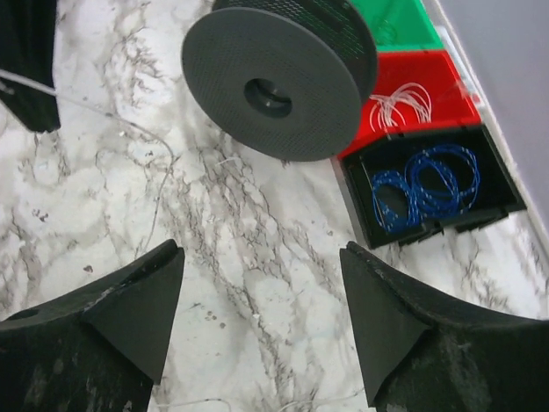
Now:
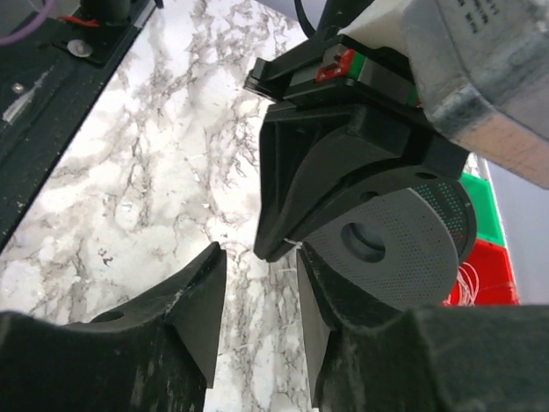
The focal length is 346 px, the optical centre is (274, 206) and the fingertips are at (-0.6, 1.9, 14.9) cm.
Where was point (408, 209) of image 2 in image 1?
[273, 35]
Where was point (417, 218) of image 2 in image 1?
[286, 40]
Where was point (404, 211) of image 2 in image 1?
[271, 39]
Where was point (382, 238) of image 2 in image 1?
[277, 83]
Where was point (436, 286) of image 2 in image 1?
[345, 107]
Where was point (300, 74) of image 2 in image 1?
out of view
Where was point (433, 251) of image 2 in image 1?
[320, 69]
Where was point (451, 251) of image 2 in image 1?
[332, 60]
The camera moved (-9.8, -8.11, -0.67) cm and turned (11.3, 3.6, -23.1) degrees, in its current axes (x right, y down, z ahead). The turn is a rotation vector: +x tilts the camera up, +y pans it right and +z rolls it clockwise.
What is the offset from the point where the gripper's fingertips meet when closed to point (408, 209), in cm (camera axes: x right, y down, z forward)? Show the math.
In image 1: (273, 35)
Lens distortion: small
With the camera's turn undone = (273, 35) rotated by (-11.3, -3.6, 23.1) degrees = (302, 120)
Shift in x = 302 − 408 = -106 px
Pixels from centre = 302 − 274 = 28 px
Depth = (focal length × move right − pixels from centre × move ahead) / shift = (346 × (-9.8) − 28 × (-0.67)) / (-106) = (-3390.8 − (-18.76)) / (-106) = -3372.04 / (-106) = 31.8 cm
Right of the camera ≈ 12.5 cm
Down from the camera ≈ 0.3 cm
Offset = (right, down, depth) − fingertips = (12.5, 0.3, 31.8) − (-0.6, 1.9, 14.9) = (13.1, -1.6, 16.9) cm
If I closed now, would that point be between the fingertips? no
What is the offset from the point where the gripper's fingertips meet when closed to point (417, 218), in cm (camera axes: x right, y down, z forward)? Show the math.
In image 1: (286, 40)
Lens distortion: small
With the camera's turn undone = (286, 40) rotated by (-11.3, -3.6, 23.1) degrees = (311, 129)
Shift in x = 311 − 417 = -106 px
Pixels from centre = 311 − 274 = 37 px
Depth = (focal length × move right − pixels from centre × move ahead) / shift = (346 × (-9.8) − 37 × (-0.67)) / (-106) = (-3390.8 − (-24.79)) / (-106) = -3366.01 / (-106) = 31.8 cm
Right of the camera ≈ 13.3 cm
Down from the camera ≈ 1.1 cm
Offset = (right, down, depth) − fingertips = (13.3, 1.1, 31.8) − (-0.6, 1.9, 14.9) = (13.9, -0.8, 16.9) cm
If I closed now, would that point be between the fingertips? no
